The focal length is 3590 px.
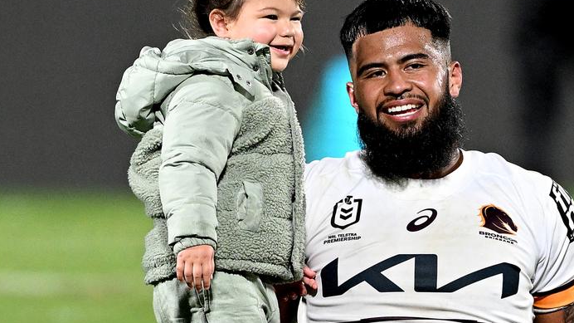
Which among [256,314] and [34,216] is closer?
[256,314]

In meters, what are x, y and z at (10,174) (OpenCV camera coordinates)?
(-2.37, 0.11, 30.79)

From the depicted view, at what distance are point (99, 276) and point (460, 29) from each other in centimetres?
967

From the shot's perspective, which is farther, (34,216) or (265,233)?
(34,216)

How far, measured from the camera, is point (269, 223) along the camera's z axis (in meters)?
9.01

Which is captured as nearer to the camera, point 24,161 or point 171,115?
point 171,115

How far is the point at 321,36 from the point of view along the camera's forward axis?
3043 cm

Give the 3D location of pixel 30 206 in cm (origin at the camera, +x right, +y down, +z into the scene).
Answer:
(-211, 37, 2961)

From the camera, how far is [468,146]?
94.5 ft

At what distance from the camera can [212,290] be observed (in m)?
8.83

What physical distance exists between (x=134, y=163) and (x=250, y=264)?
51 centimetres

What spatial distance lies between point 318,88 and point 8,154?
9.03 feet

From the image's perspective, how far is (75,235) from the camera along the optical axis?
2598cm

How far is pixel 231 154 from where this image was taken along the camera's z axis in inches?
358

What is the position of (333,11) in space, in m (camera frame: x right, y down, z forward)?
(0.39, -1.27, 30.48)

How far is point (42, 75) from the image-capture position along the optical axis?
3057cm

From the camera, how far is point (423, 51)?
948 centimetres

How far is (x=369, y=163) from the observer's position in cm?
966

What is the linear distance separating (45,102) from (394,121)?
2126 cm

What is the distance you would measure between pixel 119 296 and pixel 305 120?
31.5ft

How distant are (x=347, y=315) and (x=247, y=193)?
0.55m
